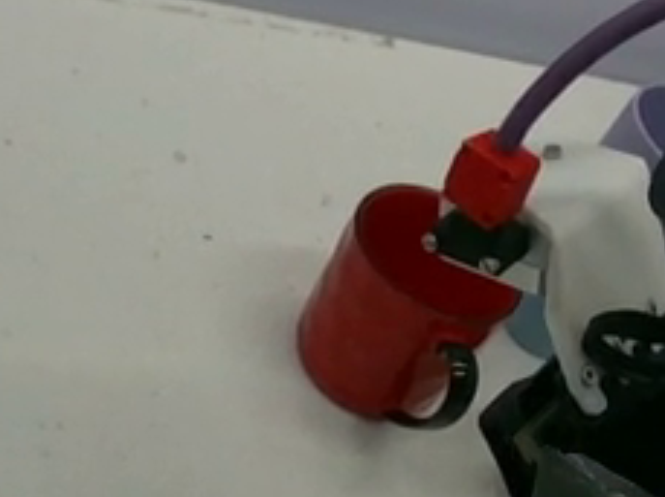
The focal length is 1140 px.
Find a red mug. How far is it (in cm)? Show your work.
Pixel: (393, 321)
Opposite edges: (327, 268), (477, 343)
Apparent size = sqrt((477 - 327)^2 + (343 - 268)^2) = 168 px
Actual size ≈ 7.9 cm
Distance from the camera = focal length * actual size / apparent size = 1140 * 7.9 / 168 = 53.6 cm
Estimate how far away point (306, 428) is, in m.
0.55
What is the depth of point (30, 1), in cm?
68.5
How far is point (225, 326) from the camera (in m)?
0.57
